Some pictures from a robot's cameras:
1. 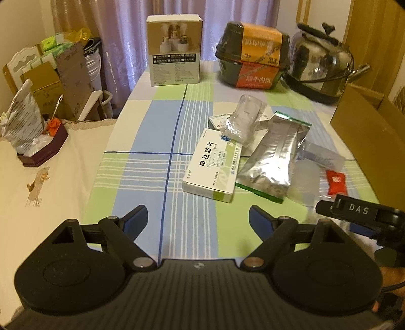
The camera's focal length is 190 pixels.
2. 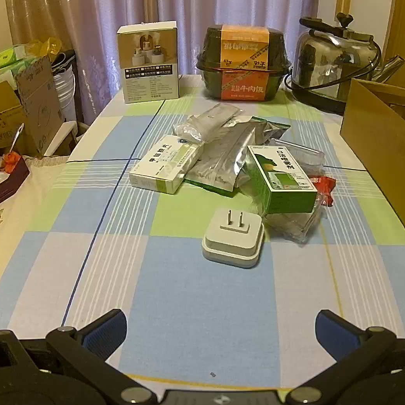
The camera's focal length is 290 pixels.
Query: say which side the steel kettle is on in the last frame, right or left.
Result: right
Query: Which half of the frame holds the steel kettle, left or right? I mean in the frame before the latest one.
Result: right
